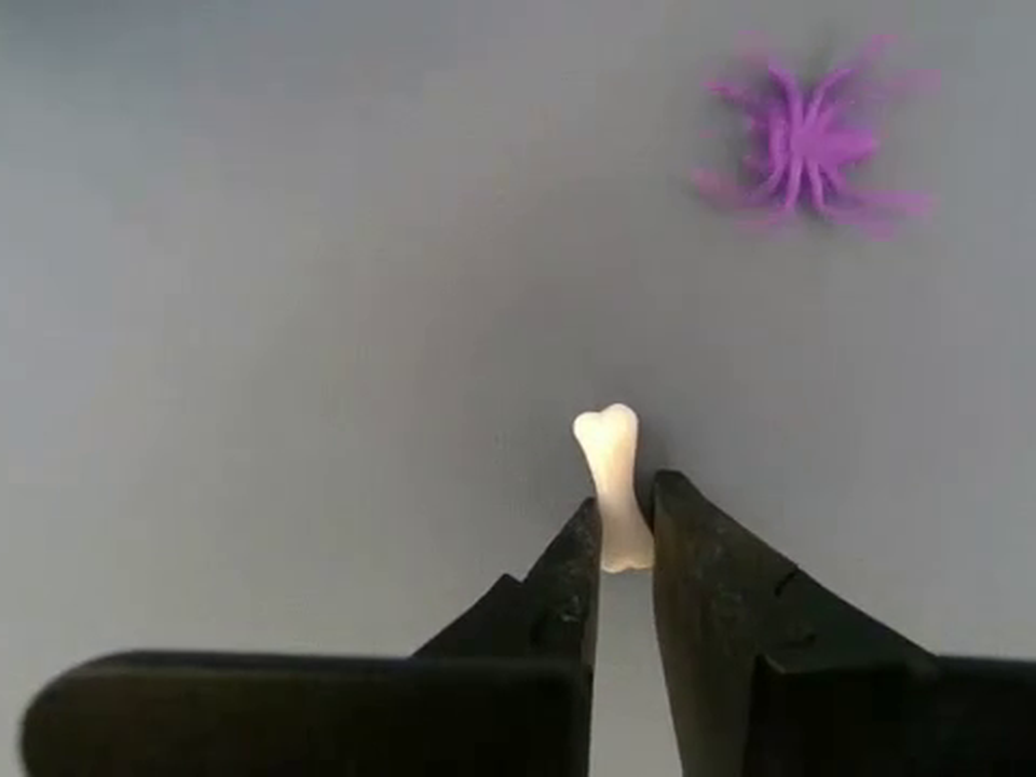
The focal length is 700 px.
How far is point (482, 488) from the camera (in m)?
0.106
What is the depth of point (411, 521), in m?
0.108
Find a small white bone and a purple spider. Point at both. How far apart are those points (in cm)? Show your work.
Small white bone: pixel (605, 430), depth ≈ 10.3 cm
Purple spider: pixel (808, 141), depth ≈ 9.6 cm
Difference in the image plane ≈ 4.8 cm
Depth difference = 10.3 - 9.6 = 0.7 cm
Straight-line distance = sqrt(difference in the image plane^2 + depth difference^2) = sqrt(4.8^2 + 0.7^2) = 4.9 cm
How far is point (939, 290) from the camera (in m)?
0.100
